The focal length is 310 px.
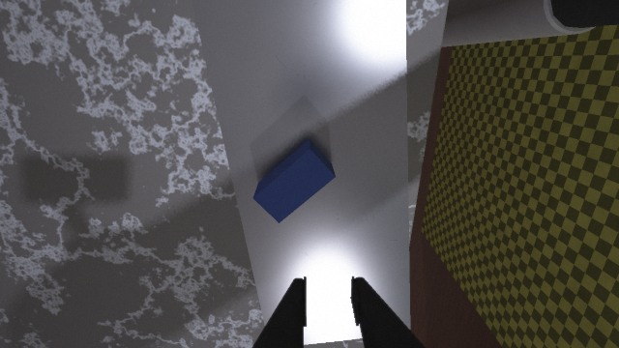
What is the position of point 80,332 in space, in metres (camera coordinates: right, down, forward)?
(-0.383, 0.265, 0.522)

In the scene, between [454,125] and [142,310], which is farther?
[454,125]

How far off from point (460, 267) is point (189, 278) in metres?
0.819

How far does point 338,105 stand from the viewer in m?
0.404

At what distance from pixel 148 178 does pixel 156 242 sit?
4.03 inches

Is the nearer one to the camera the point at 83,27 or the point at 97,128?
the point at 83,27

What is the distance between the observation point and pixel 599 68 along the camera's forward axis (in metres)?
0.528

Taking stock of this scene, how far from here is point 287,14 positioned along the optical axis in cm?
36.6

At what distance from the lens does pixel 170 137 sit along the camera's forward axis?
41.3cm

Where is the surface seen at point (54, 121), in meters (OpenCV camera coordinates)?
(-0.329, -0.068, 0.402)

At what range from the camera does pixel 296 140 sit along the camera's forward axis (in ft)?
1.372

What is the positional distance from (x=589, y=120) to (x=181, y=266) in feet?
2.390

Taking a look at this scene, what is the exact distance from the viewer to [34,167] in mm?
423

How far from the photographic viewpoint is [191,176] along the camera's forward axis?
0.432 meters

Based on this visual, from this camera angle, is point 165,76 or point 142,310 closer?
point 165,76

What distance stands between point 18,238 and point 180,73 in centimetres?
35.3

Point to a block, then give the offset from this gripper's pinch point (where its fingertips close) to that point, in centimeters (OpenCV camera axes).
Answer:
(294, 181), offset (-2.6, -3.8, 25.4)

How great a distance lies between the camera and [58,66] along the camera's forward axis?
0.380 m
